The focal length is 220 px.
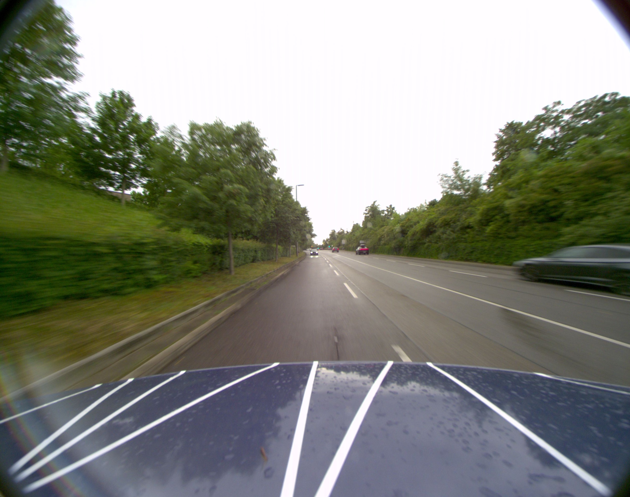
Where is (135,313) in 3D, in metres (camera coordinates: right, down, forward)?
(-3.64, 1.26, 4.47)

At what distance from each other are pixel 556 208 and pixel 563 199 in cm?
57

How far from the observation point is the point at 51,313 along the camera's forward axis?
143 inches

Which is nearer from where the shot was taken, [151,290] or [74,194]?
[151,290]

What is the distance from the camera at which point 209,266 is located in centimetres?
882

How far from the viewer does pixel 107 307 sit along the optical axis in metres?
4.38

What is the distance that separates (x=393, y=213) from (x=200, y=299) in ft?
133

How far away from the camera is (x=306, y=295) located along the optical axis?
8037 mm

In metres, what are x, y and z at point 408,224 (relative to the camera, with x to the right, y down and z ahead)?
(11.76, -3.36, 28.30)

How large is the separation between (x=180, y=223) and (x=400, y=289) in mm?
8437

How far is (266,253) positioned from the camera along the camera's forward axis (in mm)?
17955

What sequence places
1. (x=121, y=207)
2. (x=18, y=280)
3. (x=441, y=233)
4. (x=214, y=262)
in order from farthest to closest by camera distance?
(x=441, y=233), (x=121, y=207), (x=214, y=262), (x=18, y=280)

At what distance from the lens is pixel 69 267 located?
3.76 metres

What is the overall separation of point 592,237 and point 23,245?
1707cm

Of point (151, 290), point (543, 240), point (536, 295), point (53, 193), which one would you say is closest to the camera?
point (151, 290)

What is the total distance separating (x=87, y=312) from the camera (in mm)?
4037

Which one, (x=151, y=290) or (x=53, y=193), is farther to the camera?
(x=53, y=193)

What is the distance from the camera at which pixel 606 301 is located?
6.06 meters

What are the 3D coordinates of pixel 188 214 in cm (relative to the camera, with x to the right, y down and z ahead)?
(-519, -150, 898)

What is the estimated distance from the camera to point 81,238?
12.9 ft

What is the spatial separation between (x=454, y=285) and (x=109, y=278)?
1101 centimetres

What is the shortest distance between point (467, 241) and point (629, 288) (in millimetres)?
13125

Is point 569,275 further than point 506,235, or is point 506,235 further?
point 506,235
